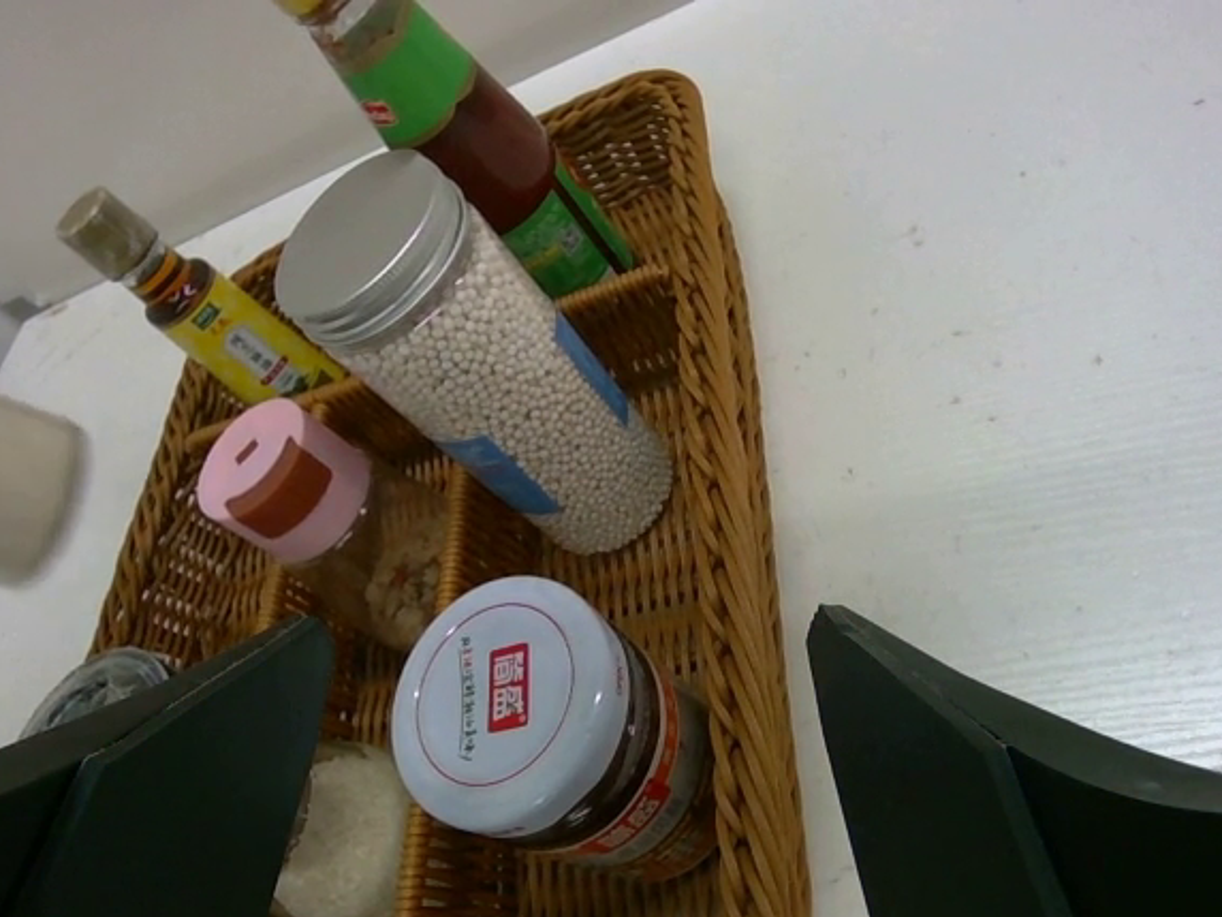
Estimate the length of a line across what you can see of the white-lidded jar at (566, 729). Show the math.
Physical size ~ 5.7 cm
Edges: (531, 849), (600, 616)
Apparent size = sqrt((600 - 531)**2 + (849 - 616)**2) = 243 px
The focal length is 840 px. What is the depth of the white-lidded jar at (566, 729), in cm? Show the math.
Depth = focal length * physical size / apparent size = 840 * 5.7 / 243 = 19.7 cm
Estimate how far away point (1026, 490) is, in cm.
27.0
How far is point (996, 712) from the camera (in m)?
0.09
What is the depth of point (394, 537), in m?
0.30
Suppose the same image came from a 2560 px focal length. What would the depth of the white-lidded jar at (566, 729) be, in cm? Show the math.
Depth = focal length * physical size / apparent size = 2560 * 5.7 / 243 = 60.0 cm
